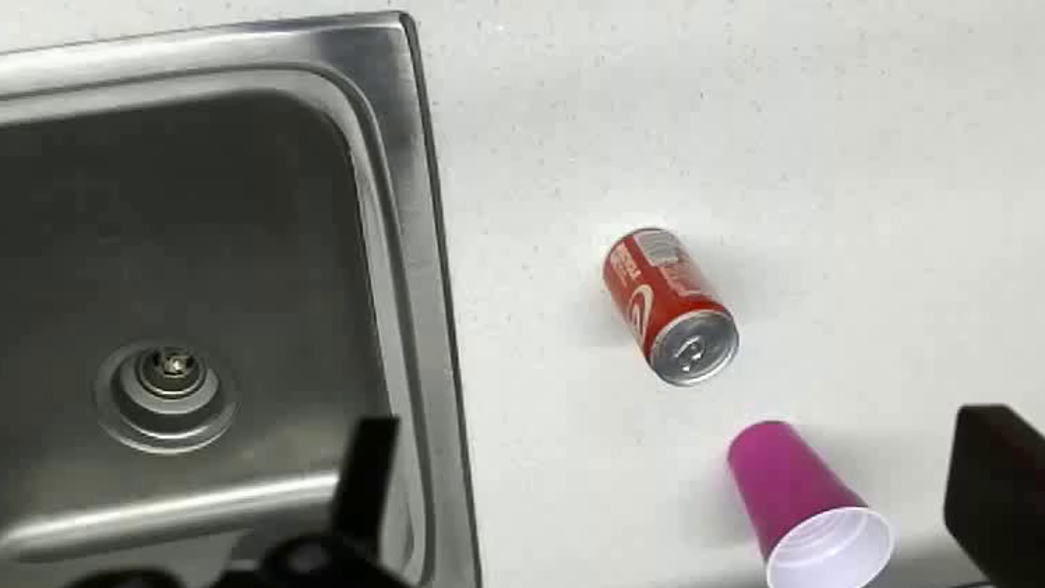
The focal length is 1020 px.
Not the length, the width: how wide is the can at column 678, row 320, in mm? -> The can at column 678, row 320: about 53 mm.
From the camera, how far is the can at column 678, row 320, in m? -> It's about 0.591 m away.
